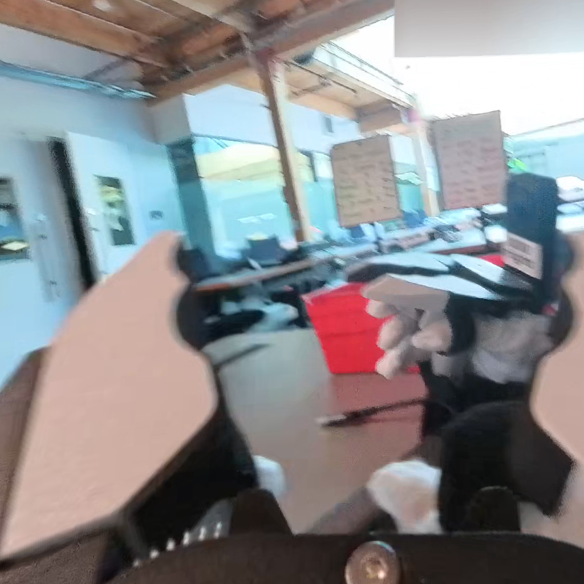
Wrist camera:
the camera and the surface at (71, 258) more than 10 metres apart?
no
Estimate the real-world distance between the surface at (525, 352) and the surface at (324, 262). (Unit: metres)
Approximately 3.09 metres.
I'd like the distance from the camera to the surface at (268, 246). (Unit: metres)
Estimated at 4.60 metres.
In terms of distance to the camera, which is greater: the surface at (324, 262) or the surface at (525, 352)?
It's the surface at (324, 262).
Identify whichever of the surface at (344, 174) and the surface at (94, 446) lies farther from the camera.
the surface at (344, 174)
Find out if the surface at (34, 300) is farther than 9 metres from the camera
no
The surface at (71, 258) is how far from the surface at (94, 446)? (Unit: metres)
Roughly 5.58 metres.
